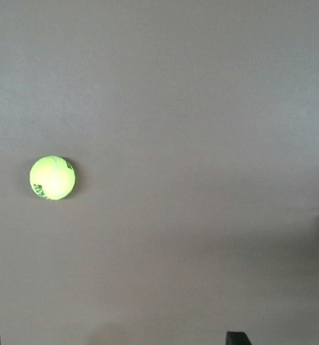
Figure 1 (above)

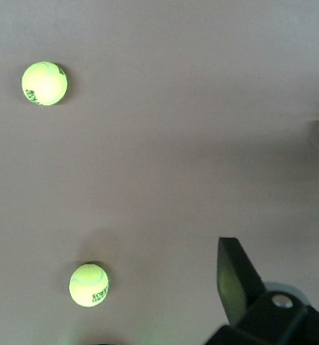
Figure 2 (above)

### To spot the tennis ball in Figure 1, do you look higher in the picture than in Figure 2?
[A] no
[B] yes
A

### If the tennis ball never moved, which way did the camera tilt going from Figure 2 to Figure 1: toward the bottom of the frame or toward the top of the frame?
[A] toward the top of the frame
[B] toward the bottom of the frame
A

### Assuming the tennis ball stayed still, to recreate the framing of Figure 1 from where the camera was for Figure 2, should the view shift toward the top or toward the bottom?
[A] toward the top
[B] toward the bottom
A

